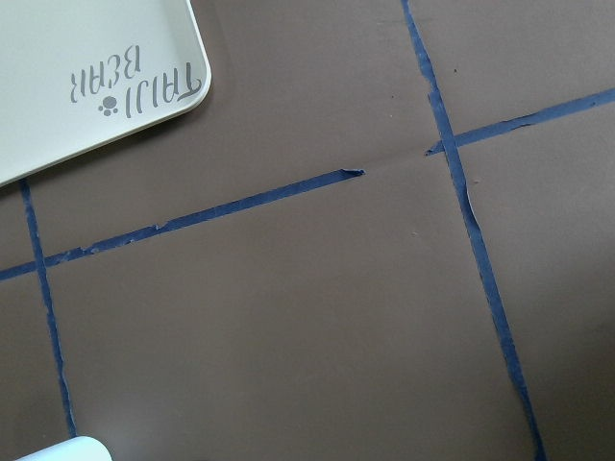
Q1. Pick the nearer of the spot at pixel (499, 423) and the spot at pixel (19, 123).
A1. It's the spot at pixel (499, 423).

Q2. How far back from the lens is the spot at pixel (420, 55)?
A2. Close to 37.6 centimeters.

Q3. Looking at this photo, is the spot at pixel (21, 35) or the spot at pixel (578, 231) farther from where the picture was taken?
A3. The more distant is the spot at pixel (21, 35).

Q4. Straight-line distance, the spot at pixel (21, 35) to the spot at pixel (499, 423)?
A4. Best guess: 57.3 centimeters.

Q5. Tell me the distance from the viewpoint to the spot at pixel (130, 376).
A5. 40.8 centimeters, roughly.

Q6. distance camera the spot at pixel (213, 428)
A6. Around 39.1 centimeters.

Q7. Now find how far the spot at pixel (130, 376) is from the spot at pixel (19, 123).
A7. 27.3 centimeters or so.

